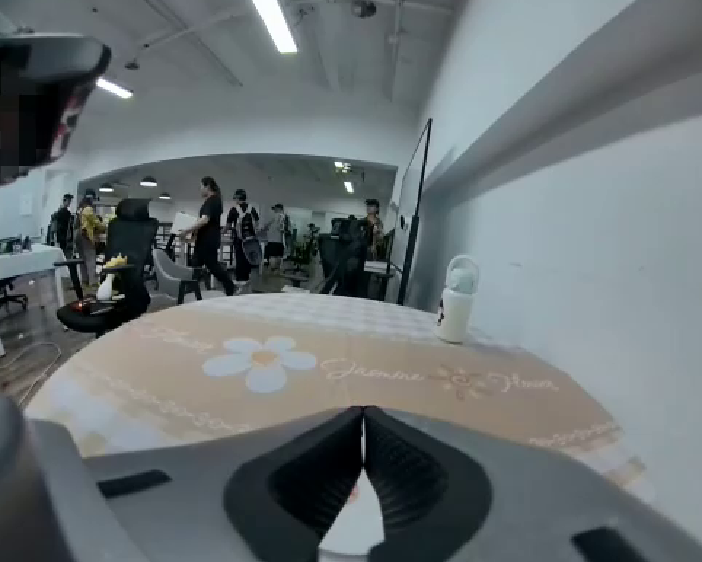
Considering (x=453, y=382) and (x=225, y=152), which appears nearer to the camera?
(x=453, y=382)

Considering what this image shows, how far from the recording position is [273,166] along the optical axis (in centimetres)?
454.0

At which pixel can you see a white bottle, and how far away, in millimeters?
(456, 297), 503 millimeters

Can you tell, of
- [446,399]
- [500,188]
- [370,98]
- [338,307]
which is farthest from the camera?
[370,98]

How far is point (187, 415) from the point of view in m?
0.190

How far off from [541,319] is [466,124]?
0.961 meters

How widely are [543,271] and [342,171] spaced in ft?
15.136

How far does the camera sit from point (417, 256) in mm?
2423

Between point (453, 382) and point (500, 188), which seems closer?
point (453, 382)

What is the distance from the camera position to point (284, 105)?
2.819m

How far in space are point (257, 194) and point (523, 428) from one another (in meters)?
5.540

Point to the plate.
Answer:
(350,530)

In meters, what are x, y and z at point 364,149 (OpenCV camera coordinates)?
(0.171, -1.799, 2.798)

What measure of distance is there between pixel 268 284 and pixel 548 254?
406.1 cm

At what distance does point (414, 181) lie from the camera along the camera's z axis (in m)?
1.302

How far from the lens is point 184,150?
3.061 metres

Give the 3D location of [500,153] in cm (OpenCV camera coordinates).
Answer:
(65.2, -58.5, 80.1)

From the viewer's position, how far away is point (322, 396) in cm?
27.2

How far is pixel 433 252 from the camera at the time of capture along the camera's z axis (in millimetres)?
1808
